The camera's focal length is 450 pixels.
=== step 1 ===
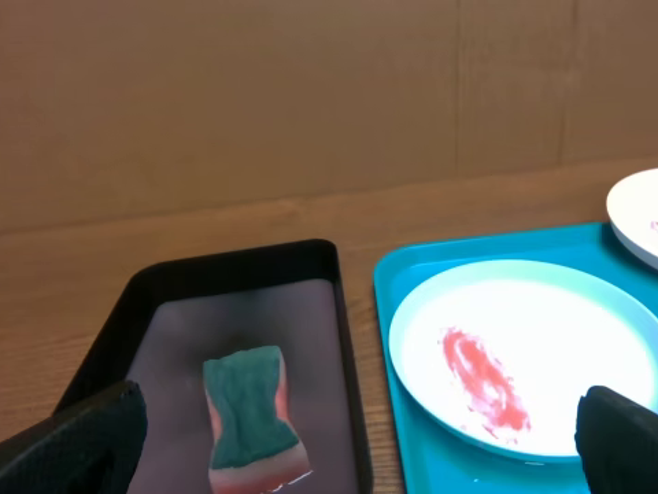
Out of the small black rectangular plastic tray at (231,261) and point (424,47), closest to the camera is the small black rectangular plastic tray at (231,261).
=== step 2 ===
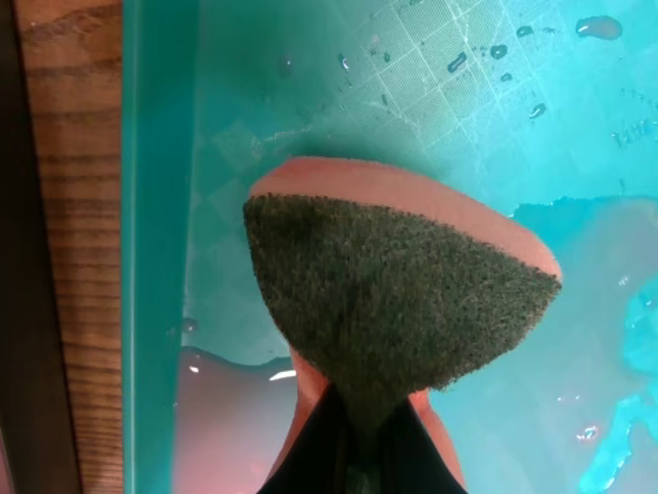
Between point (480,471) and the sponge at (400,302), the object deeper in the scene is point (480,471).
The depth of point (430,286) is 7.5 cm.
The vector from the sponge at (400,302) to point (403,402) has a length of 1.9 cm.
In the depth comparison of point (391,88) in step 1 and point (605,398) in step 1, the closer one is point (605,398) in step 1.
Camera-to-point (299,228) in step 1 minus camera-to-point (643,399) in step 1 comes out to 27.8 cm.
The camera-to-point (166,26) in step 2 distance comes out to 11.5 cm.
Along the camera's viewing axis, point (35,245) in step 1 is 60.1 cm out.
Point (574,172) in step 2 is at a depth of 13.5 cm.
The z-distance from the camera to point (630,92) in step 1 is 54.1 cm.
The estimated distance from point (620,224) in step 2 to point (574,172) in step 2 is 2.7 cm.
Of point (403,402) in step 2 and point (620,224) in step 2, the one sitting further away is point (620,224) in step 2.
